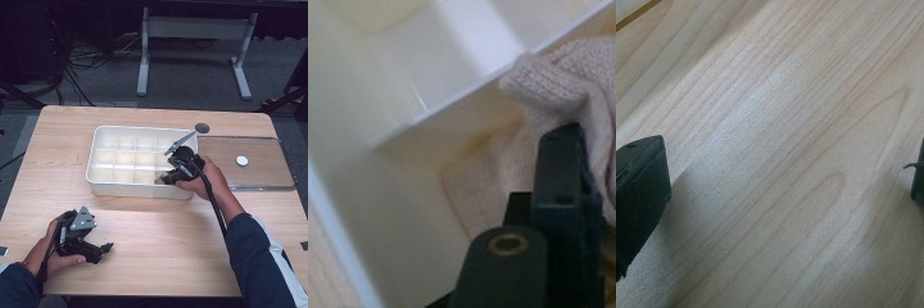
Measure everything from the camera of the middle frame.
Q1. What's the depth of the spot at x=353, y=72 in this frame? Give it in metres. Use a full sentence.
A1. The spot at x=353, y=72 is at a depth of 0.134 m.

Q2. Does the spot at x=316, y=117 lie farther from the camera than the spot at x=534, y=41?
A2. no

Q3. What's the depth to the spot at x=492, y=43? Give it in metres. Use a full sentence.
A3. The range from the camera to the spot at x=492, y=43 is 0.160 m.

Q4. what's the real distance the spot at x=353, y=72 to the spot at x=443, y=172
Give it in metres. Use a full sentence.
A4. The straight-line distance between the spot at x=353, y=72 and the spot at x=443, y=172 is 0.037 m.

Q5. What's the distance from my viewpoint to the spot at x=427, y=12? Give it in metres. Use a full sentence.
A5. The spot at x=427, y=12 appears at a camera distance of 0.168 m.

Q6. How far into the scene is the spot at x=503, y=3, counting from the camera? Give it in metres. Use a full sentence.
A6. Looking through the camera, the spot at x=503, y=3 is about 0.161 m away.

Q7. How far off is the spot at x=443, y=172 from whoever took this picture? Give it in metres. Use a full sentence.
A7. The spot at x=443, y=172 lies at roughly 0.147 m from the camera.

